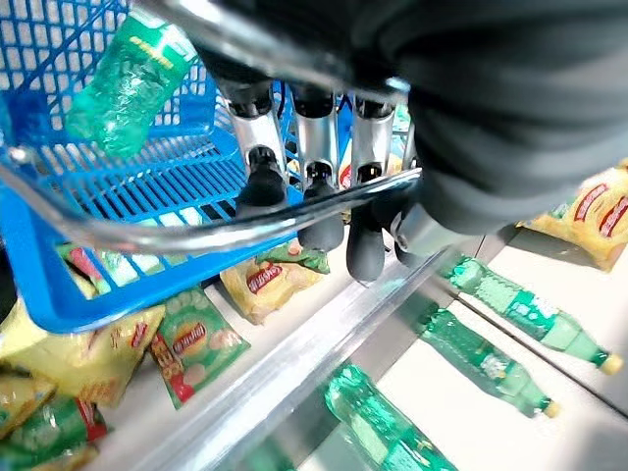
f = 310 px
What depth would a depth sensor at the camera report for the spot at 184,62?
A) 46.3 cm
B) 28.1 cm
B
I'd like to know the distance between the spot at 130,45 and the spot at 184,62.
A) 4.2 cm
B) 2.2 cm
C) 8.2 cm
A
Which object has the greater depth, the spot at 610,308 or the spot at 130,45?
A) the spot at 130,45
B) the spot at 610,308
B
